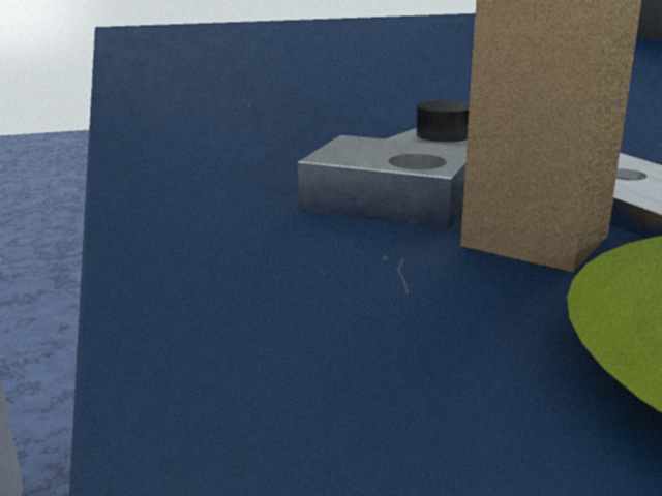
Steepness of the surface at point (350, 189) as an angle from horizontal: 90°
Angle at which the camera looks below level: 22°
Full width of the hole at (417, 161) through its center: 31 mm
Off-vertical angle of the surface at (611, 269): 76°
